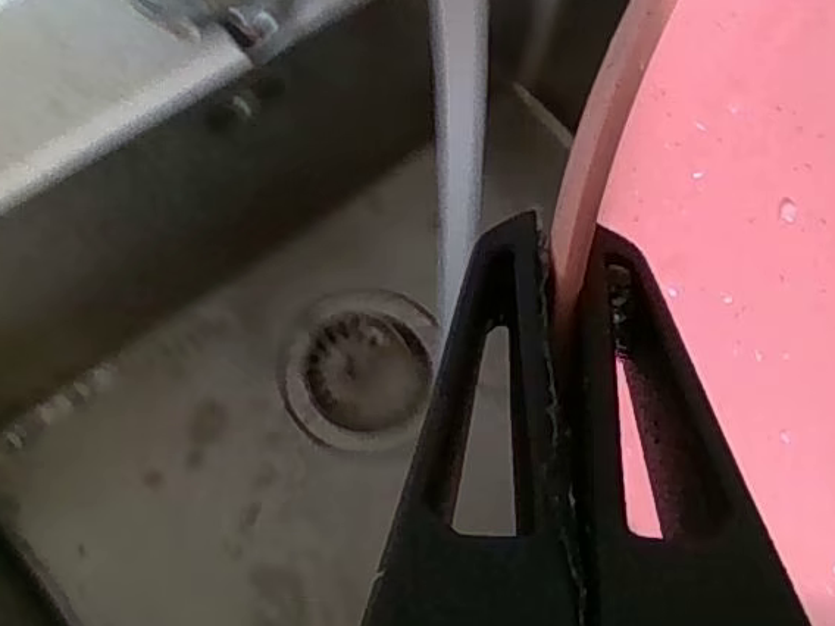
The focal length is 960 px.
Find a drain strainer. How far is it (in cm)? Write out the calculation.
Position in the image: (355, 376)
Opposite edges: (343, 449), (372, 291)
Span in pixels = √((372 - 343)² + (449 - 291)²) = 161 px
Physical span ≈ 11.1 cm
Depth = focal length · physical span / span in pixels = 960 · 11.1 / 161 = 66.2 cm
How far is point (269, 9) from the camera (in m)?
0.41
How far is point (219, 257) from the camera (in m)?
0.62
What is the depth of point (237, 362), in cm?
64.5
